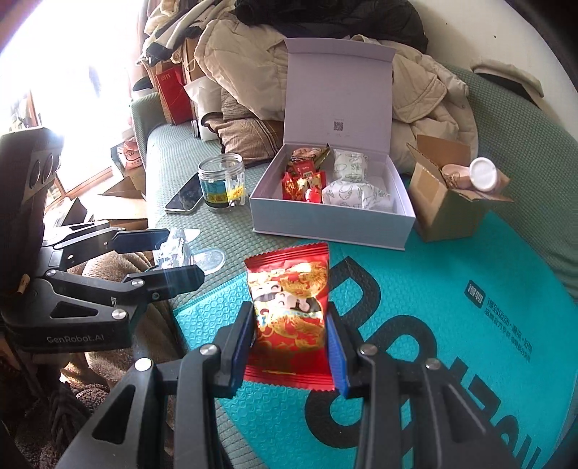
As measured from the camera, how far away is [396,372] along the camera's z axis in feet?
0.203

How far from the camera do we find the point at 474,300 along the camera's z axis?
0.742 ft

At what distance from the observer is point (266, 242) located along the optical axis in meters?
0.314

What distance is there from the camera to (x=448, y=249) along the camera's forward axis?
292 mm

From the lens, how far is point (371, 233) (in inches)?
11.12

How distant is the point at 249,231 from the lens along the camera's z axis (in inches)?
13.01

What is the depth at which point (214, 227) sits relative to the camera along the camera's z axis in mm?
339

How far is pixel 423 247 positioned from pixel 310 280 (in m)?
0.267

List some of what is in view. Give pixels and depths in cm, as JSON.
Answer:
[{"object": "red snack packet", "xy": [289, 307], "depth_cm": 10.9}]

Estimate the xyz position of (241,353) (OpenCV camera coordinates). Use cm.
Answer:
(-1.9, 4.3, 8.4)

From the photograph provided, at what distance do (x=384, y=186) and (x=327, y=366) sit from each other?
40.1 cm

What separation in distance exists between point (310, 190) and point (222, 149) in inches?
12.23

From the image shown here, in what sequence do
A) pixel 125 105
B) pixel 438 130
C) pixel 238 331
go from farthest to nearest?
pixel 125 105
pixel 438 130
pixel 238 331

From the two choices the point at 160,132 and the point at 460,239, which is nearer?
the point at 460,239

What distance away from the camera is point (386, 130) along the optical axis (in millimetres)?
375

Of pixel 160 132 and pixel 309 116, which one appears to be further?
pixel 160 132

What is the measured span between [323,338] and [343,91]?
1.507 feet

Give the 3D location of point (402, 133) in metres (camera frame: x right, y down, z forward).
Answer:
(0.250, -0.249, 0.384)
